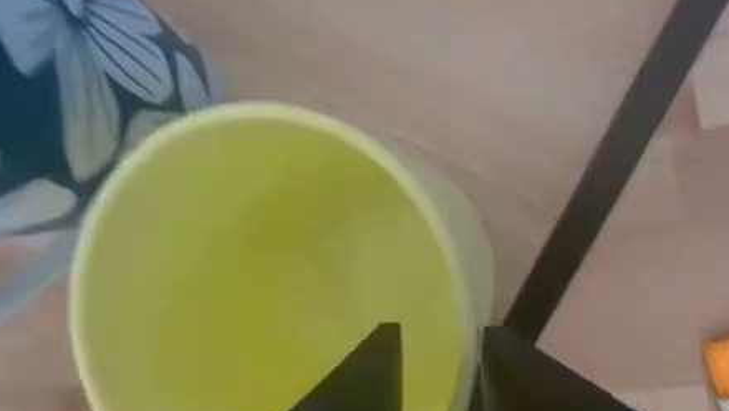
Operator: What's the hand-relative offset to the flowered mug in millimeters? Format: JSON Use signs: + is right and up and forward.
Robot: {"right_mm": -86, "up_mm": 53, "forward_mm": 20}
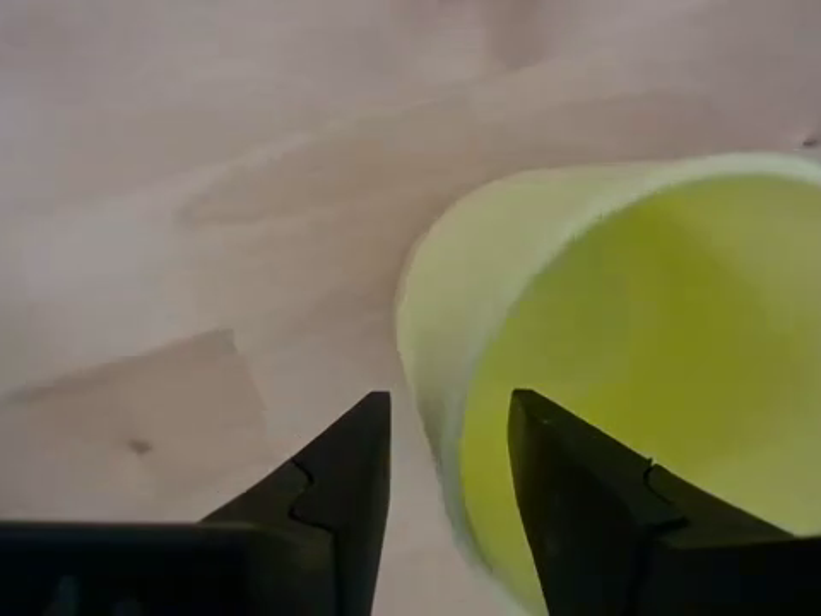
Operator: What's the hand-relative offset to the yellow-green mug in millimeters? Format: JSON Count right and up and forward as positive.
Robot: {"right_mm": 74, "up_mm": 9, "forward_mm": 48}
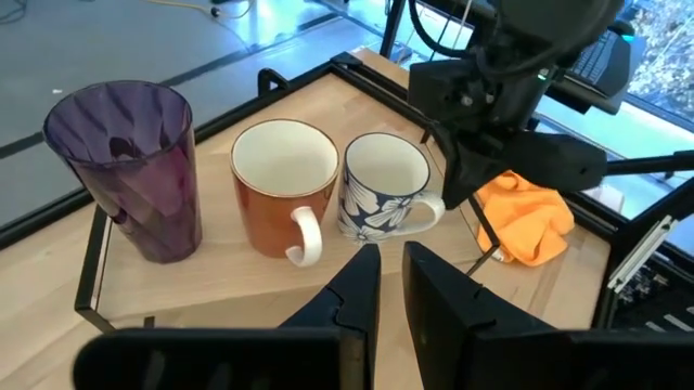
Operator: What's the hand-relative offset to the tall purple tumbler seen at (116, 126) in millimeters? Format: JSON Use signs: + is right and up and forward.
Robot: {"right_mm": -194, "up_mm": 16, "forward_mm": 178}
